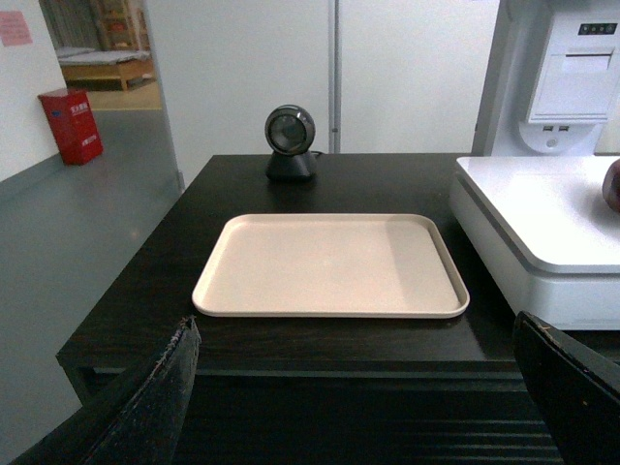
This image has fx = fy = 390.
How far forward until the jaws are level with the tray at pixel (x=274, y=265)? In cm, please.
34.1
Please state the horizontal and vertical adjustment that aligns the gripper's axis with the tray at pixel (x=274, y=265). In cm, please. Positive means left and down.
[6.4, 21.2]
